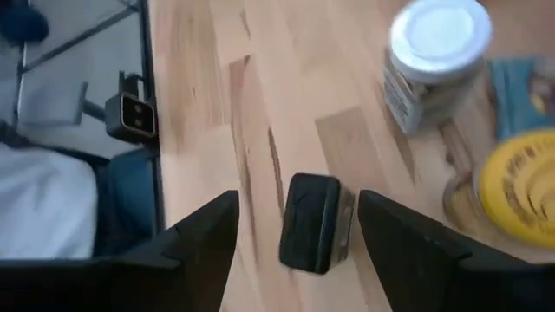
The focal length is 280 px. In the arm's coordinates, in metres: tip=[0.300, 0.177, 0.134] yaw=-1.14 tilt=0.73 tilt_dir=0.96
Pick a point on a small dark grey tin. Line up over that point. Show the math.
Small dark grey tin: at (313, 223)
Going straight down, the gripper lands at: (339, 212)
Error right in the image ≈ -0.015 m
Error up in the image ≈ -0.006 m
Image right, in the arm's axes = (cos(yaw), sin(yaw)) = (cos(-1.14), sin(-1.14)) = (0.418, -0.909)
Image up, in the arm's axes = (-sin(yaw), cos(yaw)) = (0.909, 0.418)
Move = error right · image right + error up · image up = -0.015 · (0.418, -0.909) + (-0.006) · (0.909, 0.418) = (-0.012, 0.011) m
Target = tip + move = (0.300, 0.177) + (-0.012, 0.011) = (0.288, 0.188) m
Distance to move = √((-0.012)² + 0.011²) = 0.016 m
Lined up before moving (within 0.02 m)? 0.016 < 0.02, so yes
